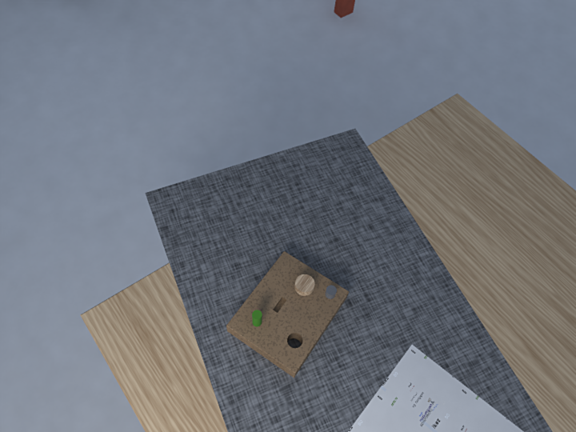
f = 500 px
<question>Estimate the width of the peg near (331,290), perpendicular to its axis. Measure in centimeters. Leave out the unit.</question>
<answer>1.4</answer>
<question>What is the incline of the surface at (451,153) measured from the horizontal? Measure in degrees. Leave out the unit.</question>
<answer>0</answer>
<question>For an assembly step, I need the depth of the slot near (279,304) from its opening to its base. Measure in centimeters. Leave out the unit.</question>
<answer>0.7</answer>
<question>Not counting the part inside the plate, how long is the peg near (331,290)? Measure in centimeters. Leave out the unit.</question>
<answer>1.4</answer>
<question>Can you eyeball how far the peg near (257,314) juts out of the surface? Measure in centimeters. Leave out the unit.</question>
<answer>2.7</answer>
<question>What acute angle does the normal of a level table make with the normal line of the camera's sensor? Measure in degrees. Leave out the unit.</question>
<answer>32</answer>
